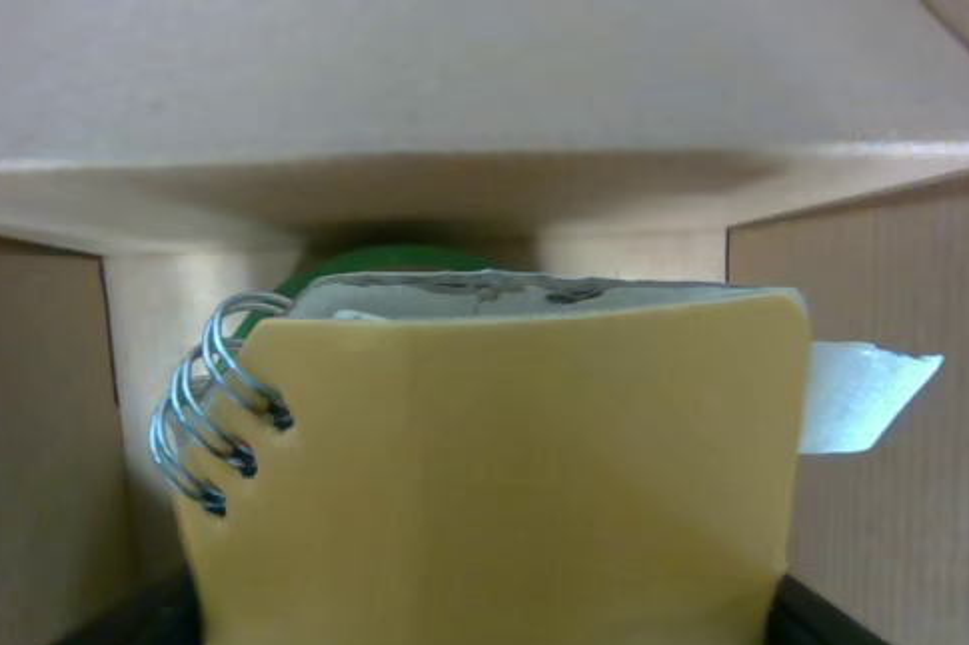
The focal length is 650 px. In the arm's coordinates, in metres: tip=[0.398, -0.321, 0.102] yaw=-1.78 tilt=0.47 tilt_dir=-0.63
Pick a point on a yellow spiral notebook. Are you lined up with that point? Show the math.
Yellow spiral notebook: at (486, 522)
Going straight down, the gripper lands at: (466, 588)
Offset right in the image ~ -0.003 m
Offset up in the image ~ 0.018 m
Image right, in the arm's axes = (cos(yaw), sin(yaw)) = (cos(-1.78), sin(-1.78)) = (-0.208, -0.978)
Image up, in the arm's axes = (-sin(yaw), cos(yaw)) = (0.978, -0.208)
Move = offset right * image right + offset up * image up = -0.003 * (-0.208, -0.978) + 0.018 * (0.978, -0.208) = (0.018, -0.001) m
Goal = tip + move = (0.398, -0.321) + (0.018, -0.001) = (0.416, -0.322) m
Distance to move = sqrt(0.018**2 + (-0.001)**2) = 0.018 m
Lined up (within 0.02 m)? 0.018 < 0.02, so yes
